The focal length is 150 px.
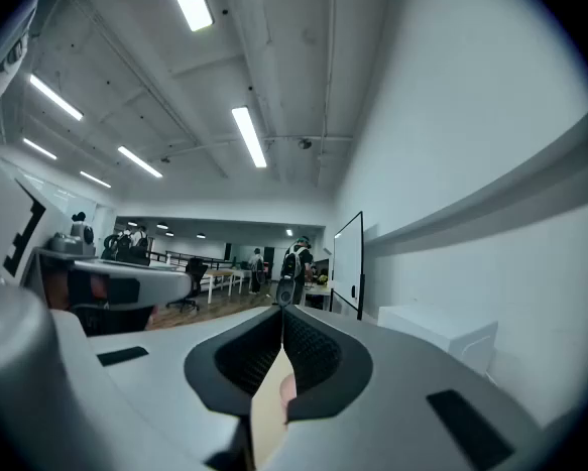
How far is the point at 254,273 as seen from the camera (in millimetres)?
5002

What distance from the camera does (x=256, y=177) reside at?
3.724m

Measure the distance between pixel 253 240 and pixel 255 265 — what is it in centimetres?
86.2

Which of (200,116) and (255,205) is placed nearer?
(200,116)

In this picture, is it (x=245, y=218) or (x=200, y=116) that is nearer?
(x=200, y=116)

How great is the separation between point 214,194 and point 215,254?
7.149 ft

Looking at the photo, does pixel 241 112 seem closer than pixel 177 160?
Yes

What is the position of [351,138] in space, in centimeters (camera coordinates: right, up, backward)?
(90.1, 148.7, -204.7)

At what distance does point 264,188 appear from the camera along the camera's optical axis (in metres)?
3.772

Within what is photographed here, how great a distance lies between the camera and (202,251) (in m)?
4.842

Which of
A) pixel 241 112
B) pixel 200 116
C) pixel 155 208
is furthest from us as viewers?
pixel 155 208

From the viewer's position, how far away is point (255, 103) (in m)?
1.720

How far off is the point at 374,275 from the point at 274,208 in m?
2.752

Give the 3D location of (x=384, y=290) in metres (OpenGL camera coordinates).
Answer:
(0.893, -0.544, -1.339)

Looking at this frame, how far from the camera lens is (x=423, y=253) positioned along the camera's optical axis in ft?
2.871

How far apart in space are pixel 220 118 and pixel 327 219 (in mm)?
3033

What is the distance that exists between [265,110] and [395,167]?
6.131ft

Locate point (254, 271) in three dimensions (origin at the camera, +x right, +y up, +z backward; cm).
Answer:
(-132.8, -123.7, -498.9)

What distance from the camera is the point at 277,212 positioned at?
367.5cm

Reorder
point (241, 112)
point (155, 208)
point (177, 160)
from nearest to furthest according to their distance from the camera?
point (241, 112), point (177, 160), point (155, 208)

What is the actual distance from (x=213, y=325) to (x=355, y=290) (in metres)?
1.477

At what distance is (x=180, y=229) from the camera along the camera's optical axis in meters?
4.859

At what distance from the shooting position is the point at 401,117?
82.1 cm
